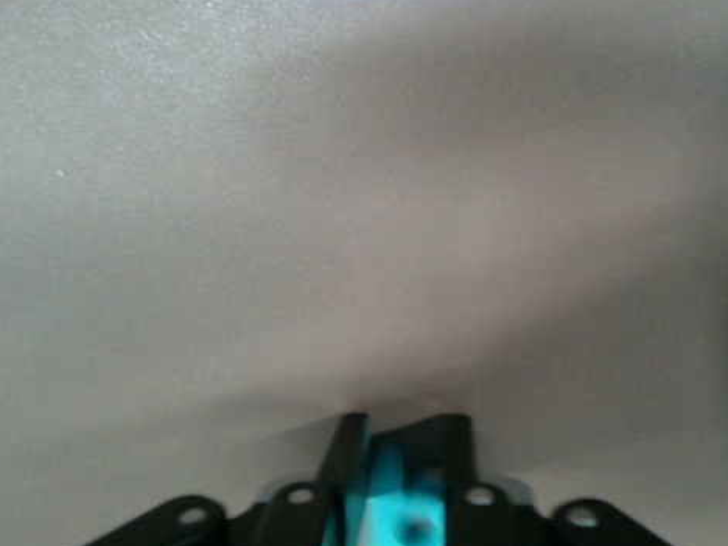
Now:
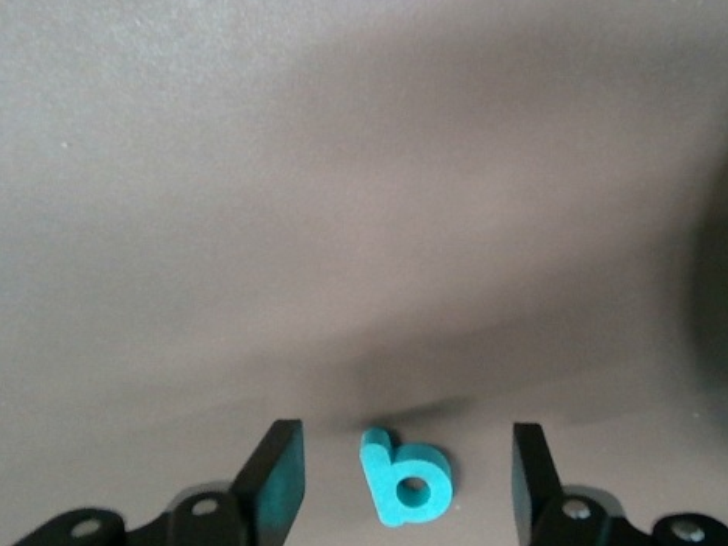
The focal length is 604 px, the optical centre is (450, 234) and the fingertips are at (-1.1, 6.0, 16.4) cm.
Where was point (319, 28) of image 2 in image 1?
[350, 43]
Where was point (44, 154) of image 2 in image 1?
[37, 183]
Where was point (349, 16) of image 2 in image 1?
[385, 29]
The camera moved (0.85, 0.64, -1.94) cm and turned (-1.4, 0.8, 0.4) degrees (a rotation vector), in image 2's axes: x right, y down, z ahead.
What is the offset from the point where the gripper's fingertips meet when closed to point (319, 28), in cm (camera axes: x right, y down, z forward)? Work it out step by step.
Match in image 1: (350, 43)
Lens distortion: small
With the camera's turn undone = (350, 43) rotated by (1.4, -0.8, -0.4) degrees = (339, 27)
Disparity in x = 339 - 319 = 20 px
Pixels from centre = 339 - 450 = -111 px
Depth = (focal length × move right - pixels from centre × move ahead) / disparity = (604 × 0.85 - (-111) × (-1.94)) / 20 = (513.4 - 215.34) / 20 = 298.06 / 20 = 14.9 cm
Right of the camera = (x - centre x) × depth / focal length = (319 - 450) × 14.9 / 604 = -3.2 cm
Down from the camera = (y - centre y) × depth / focal length = (28 - 234) × 14.9 / 604 = -5.1 cm
Offset = (right, down, depth) - fingertips = (-3.2, -5.1, 14.9) - (-1.1, 6.0, 16.4) = (-2.1, -11.1, -1.5) cm
Between the fingers? no
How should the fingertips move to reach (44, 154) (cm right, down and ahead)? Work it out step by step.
Match in image 1: (37, 183)
Lens distortion: small
With the camera's turn undone = (37, 183) rotated by (1.4, -0.8, -0.4) degrees = (23, 170)
Disparity in x = 23 - 44 = -21 px
Pixels from centre = 23 - 450 = -427 px
Depth = (focal length × move right - pixels from centre × move ahead) / disparity = (604 × 0.85 - (-427) × (-1.94)) / (-21) = (513.4 - 828.38) / (-21) = -314.98 / (-21) = 15.0 cm
Right of the camera = (x - centre x) × depth / focal length = (44 - 450) × 15.0 / 604 = -10.1 cm
Down from the camera = (y - centre y) × depth / focal length = (154 - 234) × 15.0 / 604 = -2.0 cm
Offset = (right, down, depth) - fingertips = (-10.1, -2.0, 15.0) - (-1.1, 6.0, 16.4) = (-9.0, -8.0, -1.4) cm
Between the fingers? no
